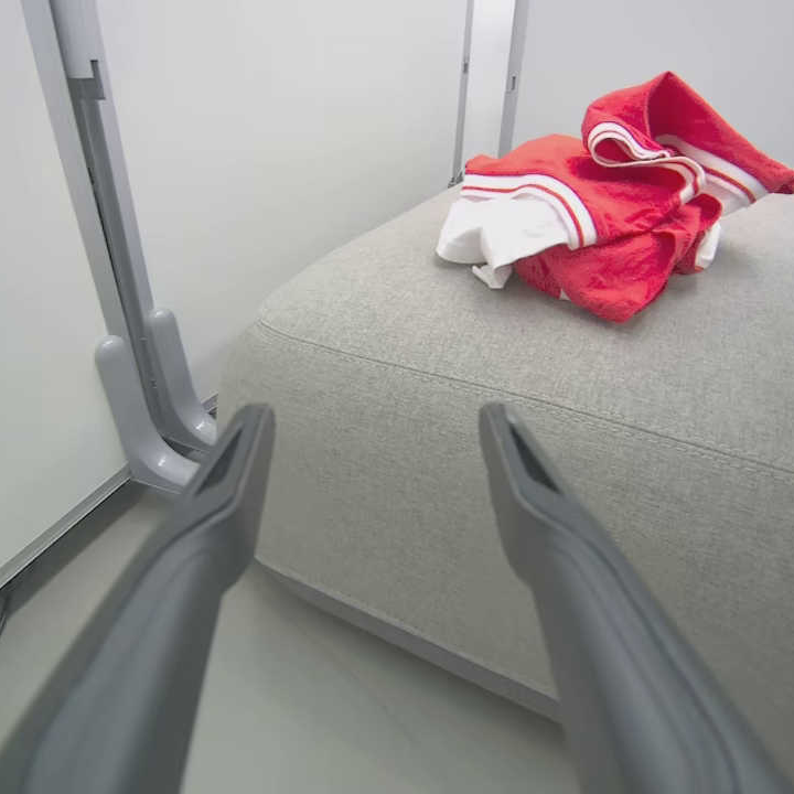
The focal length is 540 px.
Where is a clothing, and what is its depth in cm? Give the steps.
Location: (615, 208)
Edge pixels: (484, 284), (725, 121)
Size in the image = sqrt((725 - 484)^2 + (284 - 121)^2) = 291 px
Actual size ≈ 20.3 cm
Distance = focal length * actual size / size in the image = 540 * 20.3 / 291 = 37.7 cm
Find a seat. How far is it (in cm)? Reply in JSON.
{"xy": [738, 440], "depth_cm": 28.2}
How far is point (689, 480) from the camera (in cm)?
28.3
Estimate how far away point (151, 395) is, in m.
0.68
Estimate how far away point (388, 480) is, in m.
0.36
